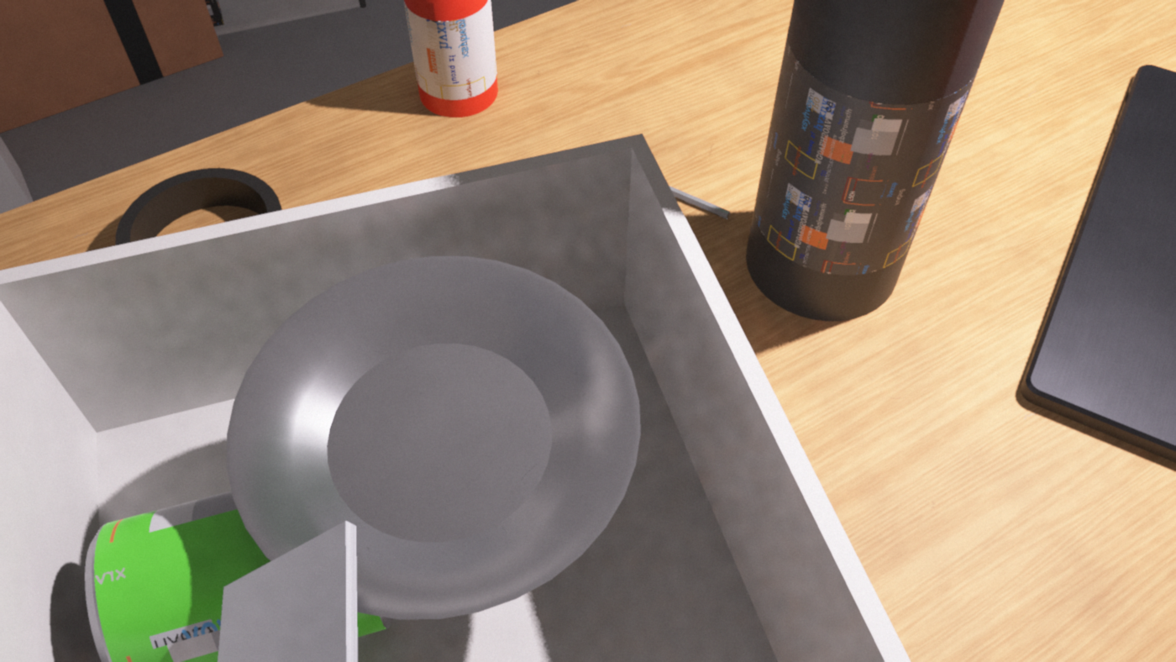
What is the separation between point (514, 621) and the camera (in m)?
0.461

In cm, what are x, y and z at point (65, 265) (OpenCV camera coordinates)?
(-22.2, -2.8, 43.4)

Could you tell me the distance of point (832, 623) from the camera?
1.218ft

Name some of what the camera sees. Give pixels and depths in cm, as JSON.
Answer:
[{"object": "plate", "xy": [437, 433], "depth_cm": 42.8}]

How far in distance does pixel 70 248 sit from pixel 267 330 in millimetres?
185

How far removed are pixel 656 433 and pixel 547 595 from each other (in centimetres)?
10.2

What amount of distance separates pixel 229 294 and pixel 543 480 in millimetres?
177

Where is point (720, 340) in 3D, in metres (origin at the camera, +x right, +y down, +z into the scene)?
(0.054, 0.004, 0.419)

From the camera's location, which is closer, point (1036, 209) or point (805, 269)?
point (805, 269)

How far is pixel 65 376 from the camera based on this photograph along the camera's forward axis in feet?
1.581

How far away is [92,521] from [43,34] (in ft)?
5.926

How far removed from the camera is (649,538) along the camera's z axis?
48.6cm

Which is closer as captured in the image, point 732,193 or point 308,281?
point 308,281

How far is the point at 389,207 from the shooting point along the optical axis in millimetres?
461

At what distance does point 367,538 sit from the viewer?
15.70 inches

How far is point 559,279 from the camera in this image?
53.8 cm

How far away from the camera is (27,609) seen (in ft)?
1.262
